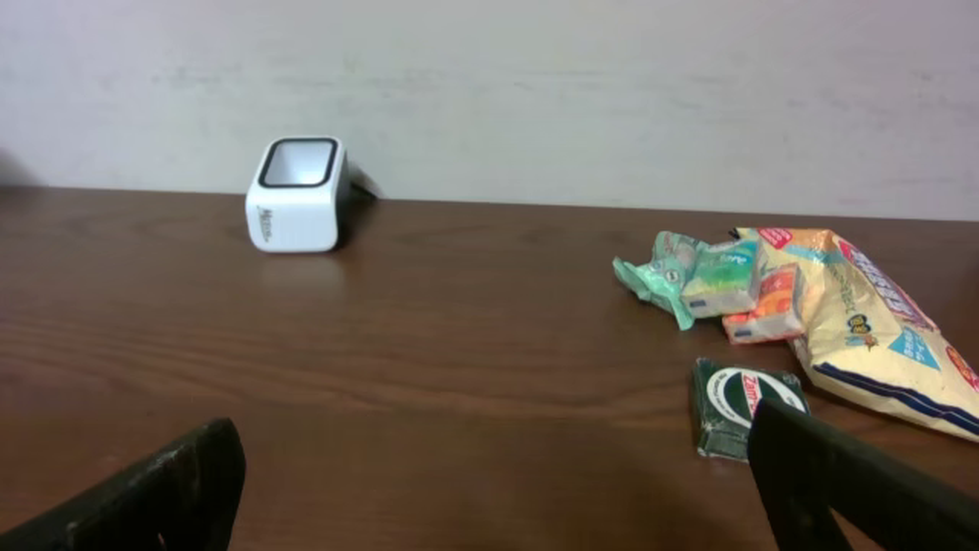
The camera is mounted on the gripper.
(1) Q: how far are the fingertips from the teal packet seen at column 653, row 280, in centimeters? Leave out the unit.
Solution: 35.6
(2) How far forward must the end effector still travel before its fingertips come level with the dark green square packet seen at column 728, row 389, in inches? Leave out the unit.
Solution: 7.3
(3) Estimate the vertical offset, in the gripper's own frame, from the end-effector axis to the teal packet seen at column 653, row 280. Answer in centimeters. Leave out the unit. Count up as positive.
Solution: -10.9
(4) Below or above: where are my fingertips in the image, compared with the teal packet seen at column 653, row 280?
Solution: below
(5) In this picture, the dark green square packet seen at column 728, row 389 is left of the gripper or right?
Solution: right
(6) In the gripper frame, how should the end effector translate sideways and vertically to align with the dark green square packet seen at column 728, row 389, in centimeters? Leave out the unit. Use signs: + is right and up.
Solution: 15.4, -12.6
